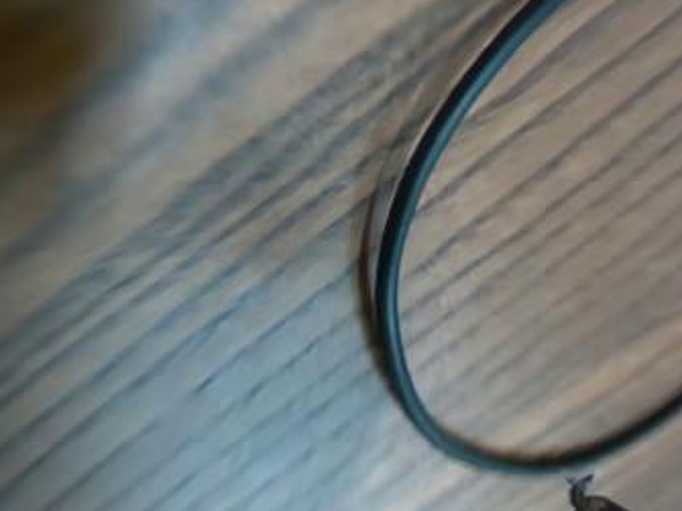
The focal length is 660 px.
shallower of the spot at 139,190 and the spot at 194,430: The spot at 139,190
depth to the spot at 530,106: 130 mm
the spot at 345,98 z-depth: 113 mm
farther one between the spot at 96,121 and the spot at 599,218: The spot at 599,218
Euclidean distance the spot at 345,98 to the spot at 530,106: 39 mm
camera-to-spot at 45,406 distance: 109 mm
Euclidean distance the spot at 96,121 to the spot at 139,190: 12 mm
